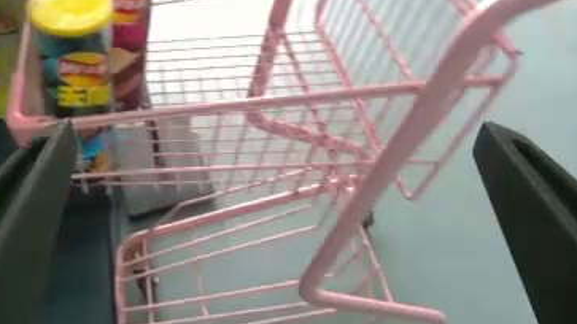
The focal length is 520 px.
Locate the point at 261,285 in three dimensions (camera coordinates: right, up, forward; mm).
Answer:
(-62, -271, 1156)

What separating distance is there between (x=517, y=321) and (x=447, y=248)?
20.6cm

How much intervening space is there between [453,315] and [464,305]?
0.04 meters

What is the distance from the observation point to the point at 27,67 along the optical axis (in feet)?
1.63

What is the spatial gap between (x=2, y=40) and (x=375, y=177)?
52.0cm

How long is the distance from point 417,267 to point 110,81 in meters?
0.96

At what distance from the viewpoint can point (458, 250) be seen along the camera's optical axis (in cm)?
127.9

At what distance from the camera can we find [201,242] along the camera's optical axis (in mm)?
1181

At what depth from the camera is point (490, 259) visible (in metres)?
1.27

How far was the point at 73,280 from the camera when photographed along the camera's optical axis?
97.1cm

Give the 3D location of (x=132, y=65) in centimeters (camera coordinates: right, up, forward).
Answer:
(-17.4, 10.7, 56.7)

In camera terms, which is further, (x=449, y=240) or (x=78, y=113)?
(x=449, y=240)

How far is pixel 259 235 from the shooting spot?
1235 millimetres

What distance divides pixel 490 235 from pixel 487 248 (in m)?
0.04

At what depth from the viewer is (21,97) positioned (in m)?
0.46

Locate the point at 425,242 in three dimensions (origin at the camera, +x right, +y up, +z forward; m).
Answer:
(0.320, -0.191, 1.286)

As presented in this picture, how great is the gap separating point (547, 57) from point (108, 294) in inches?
61.19

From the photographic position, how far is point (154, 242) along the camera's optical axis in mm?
1164

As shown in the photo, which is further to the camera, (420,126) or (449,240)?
(449,240)

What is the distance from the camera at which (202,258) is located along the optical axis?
1.17m
